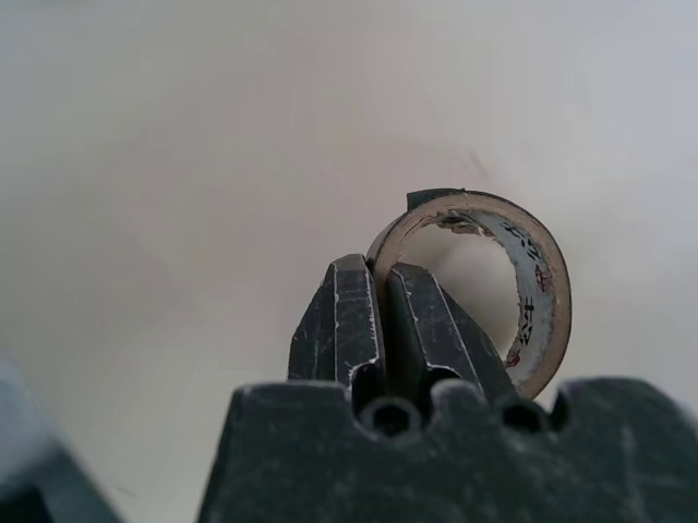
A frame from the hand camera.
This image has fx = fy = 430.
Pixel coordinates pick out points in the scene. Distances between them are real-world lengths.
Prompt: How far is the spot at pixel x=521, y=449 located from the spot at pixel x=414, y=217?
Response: My estimate is 6.5cm.

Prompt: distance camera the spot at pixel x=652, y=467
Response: Somewhere near 4.9cm.

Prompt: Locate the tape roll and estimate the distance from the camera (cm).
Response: x=512, y=289, 11.2cm

